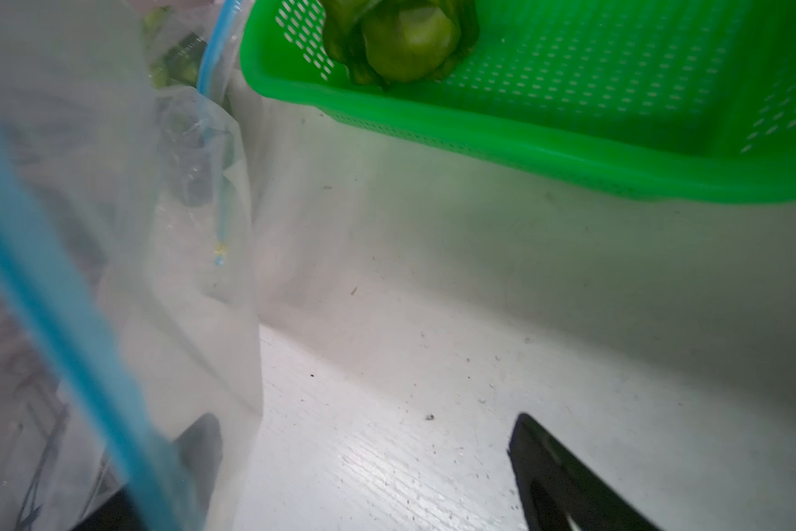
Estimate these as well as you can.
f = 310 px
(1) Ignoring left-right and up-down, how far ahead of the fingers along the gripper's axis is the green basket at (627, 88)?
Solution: 177 mm
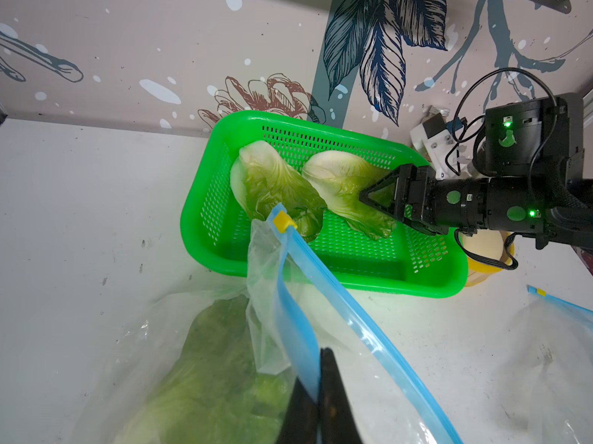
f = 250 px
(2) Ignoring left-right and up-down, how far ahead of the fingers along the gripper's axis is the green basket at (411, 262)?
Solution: 286 mm
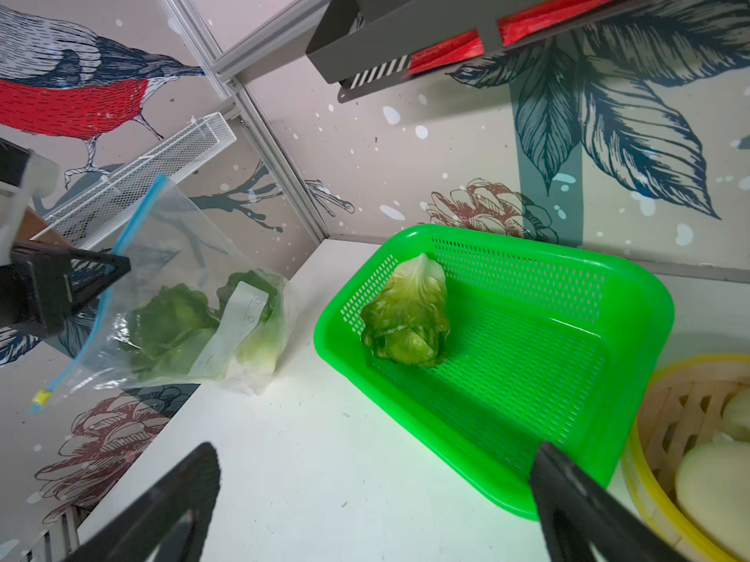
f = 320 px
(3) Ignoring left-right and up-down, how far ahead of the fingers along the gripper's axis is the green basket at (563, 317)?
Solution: 287 mm
